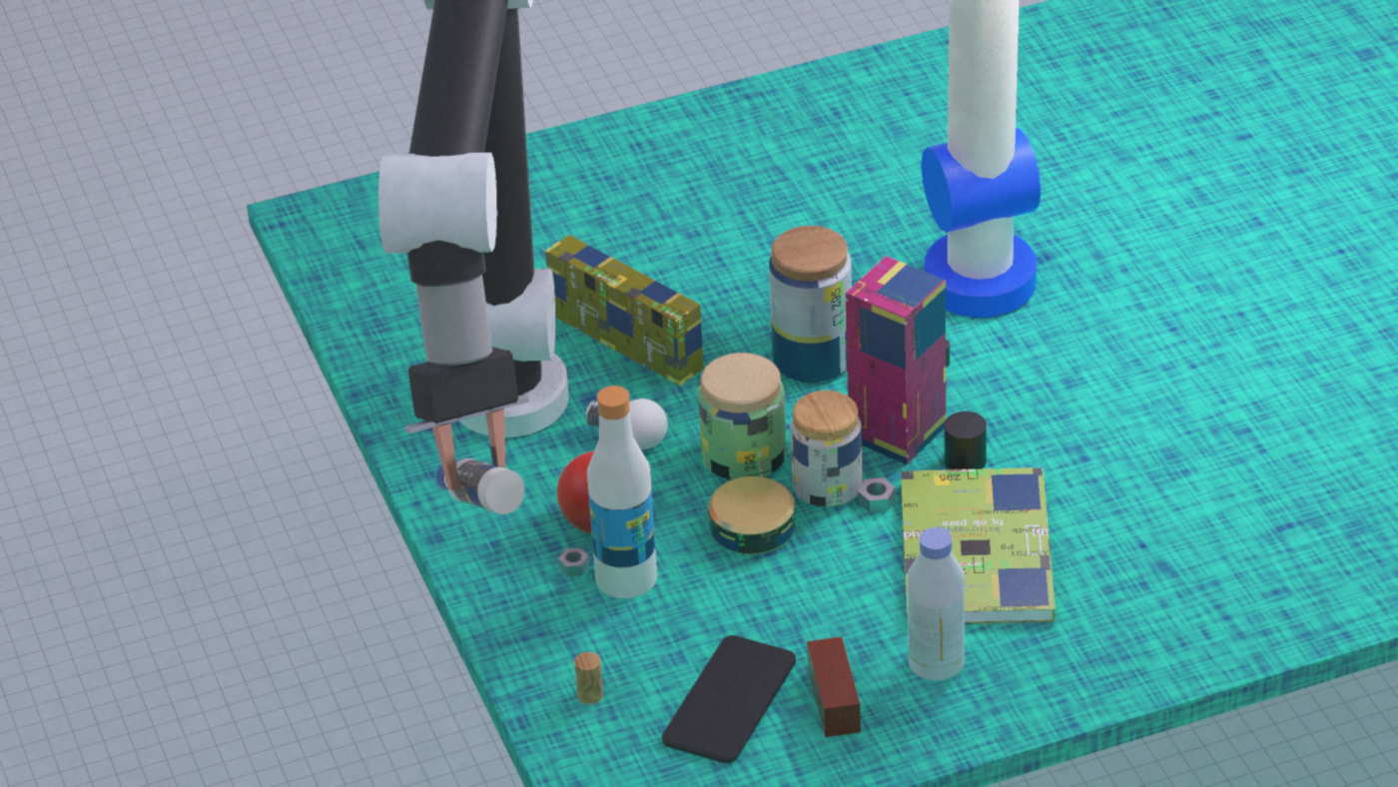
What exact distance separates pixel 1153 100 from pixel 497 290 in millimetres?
888

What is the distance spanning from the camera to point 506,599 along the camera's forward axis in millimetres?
3920

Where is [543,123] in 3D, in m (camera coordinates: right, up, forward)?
(-0.230, 0.400, 5.965)

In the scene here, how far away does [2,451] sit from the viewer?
5.437 m

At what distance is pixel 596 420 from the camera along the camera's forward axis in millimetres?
4081

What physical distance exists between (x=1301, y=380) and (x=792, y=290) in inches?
20.97

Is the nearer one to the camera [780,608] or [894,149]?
[780,608]

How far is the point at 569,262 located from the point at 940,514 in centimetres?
50.3

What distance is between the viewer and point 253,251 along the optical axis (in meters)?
5.756

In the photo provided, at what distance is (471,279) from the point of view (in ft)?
12.344

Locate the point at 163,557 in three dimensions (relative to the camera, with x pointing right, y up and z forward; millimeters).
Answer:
(-699, -214, 5259)

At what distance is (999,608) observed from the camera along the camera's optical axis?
12.651ft

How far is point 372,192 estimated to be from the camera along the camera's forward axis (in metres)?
4.438

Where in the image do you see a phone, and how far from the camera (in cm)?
[729, 699], 378.9 cm

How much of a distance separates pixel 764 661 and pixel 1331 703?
4.421 feet

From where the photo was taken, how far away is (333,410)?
5474 millimetres

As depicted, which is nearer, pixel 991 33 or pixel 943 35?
pixel 991 33

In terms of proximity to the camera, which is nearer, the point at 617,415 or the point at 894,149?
the point at 617,415
